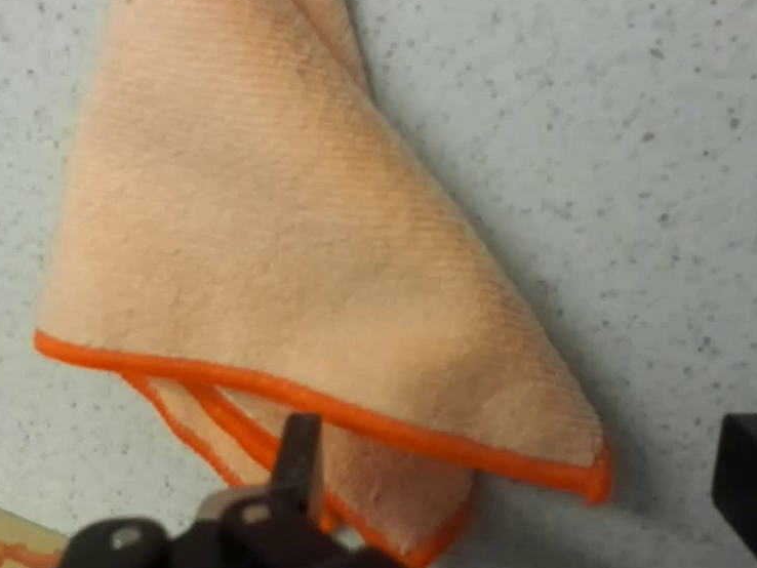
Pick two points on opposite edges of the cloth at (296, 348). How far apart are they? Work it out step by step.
True size ≈ 15.0 cm
Endpoints: (106, 27), (425, 565)
Size in the image = √((425 - 106)² + (565 - 27)²) = 625 px
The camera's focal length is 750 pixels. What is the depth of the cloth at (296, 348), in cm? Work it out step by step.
Distance = focal length × true size / size in the image = 750 × 15.0 / 625 = 18.0 cm
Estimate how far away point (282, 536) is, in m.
0.11
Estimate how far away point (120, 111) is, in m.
0.17
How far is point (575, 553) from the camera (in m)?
0.20
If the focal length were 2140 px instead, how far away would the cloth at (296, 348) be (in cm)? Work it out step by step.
Distance = focal length × true size / size in the image = 2140 × 15.0 / 625 = 51.4 cm
